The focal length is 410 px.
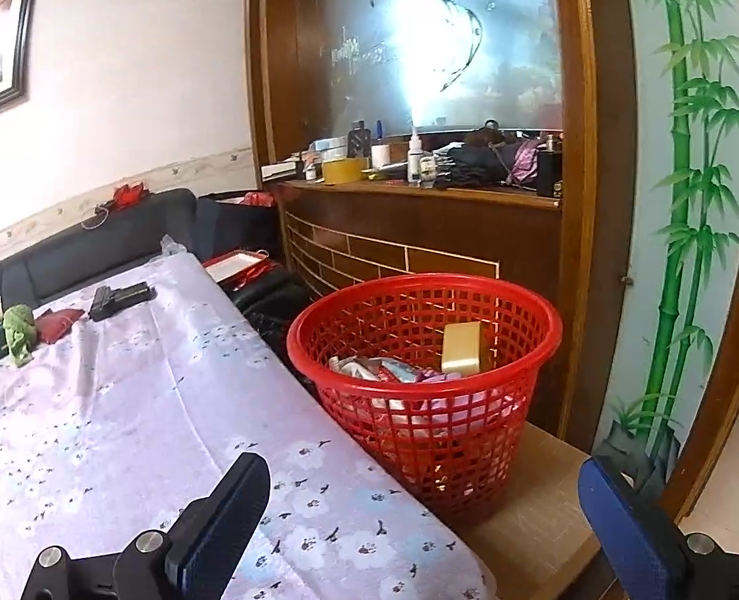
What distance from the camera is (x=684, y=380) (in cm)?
49.3

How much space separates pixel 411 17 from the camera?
792mm

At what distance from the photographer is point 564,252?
1.655 ft

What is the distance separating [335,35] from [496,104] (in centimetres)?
72.5

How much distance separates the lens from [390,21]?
860mm

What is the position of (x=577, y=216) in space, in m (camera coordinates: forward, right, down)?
(0.470, 0.267, -0.116)

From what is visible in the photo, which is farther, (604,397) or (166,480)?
(604,397)

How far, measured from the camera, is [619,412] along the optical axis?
0.623 metres

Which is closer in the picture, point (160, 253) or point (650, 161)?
point (650, 161)

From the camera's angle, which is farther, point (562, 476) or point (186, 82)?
point (186, 82)

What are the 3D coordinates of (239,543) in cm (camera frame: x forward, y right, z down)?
(8.2, -3.4, 5.8)

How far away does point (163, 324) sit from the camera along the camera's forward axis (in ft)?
1.552

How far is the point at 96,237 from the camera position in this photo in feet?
4.531

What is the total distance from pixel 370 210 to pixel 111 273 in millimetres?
1211

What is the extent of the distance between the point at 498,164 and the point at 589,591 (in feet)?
1.974

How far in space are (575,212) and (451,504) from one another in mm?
393

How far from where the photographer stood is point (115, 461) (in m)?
0.240
